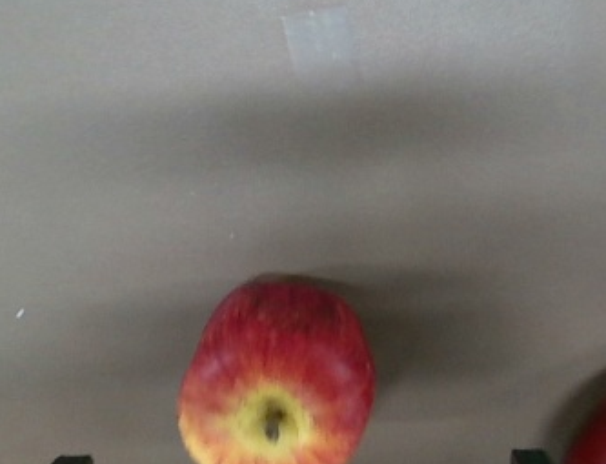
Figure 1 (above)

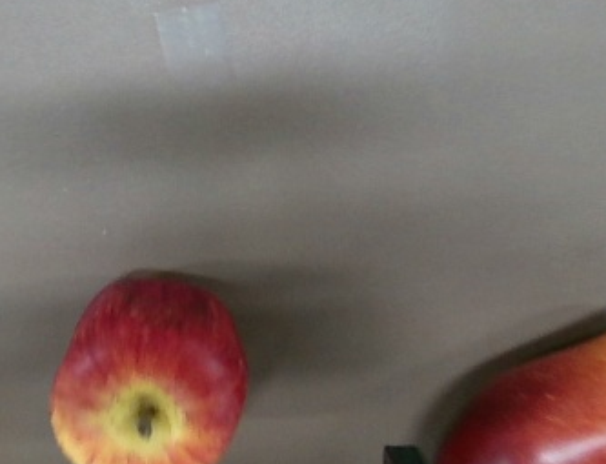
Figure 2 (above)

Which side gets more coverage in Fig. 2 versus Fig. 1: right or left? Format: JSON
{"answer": "right"}
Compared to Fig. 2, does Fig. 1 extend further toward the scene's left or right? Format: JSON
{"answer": "left"}
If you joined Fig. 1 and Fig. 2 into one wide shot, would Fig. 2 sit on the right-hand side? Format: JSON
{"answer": "yes"}
